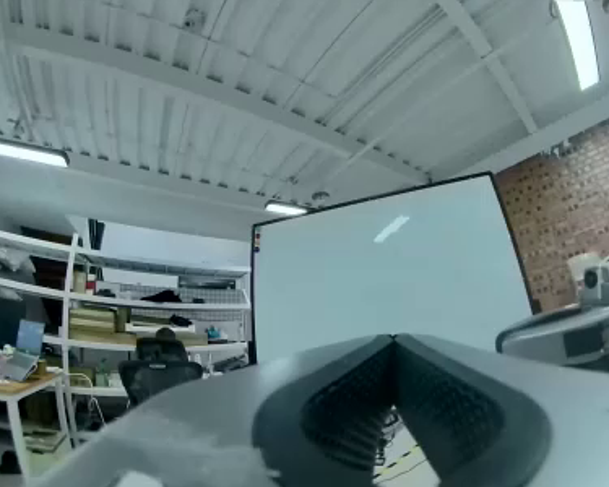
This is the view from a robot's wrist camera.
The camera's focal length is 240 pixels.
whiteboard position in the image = <379, 275>
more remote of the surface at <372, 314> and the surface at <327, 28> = The surface at <327, 28>.
